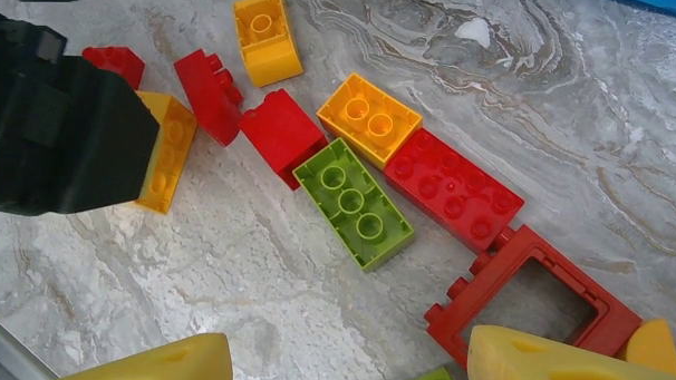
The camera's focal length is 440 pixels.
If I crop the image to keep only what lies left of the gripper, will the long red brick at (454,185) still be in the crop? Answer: no
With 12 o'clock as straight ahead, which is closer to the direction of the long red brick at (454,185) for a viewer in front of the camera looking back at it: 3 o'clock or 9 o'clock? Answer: 9 o'clock
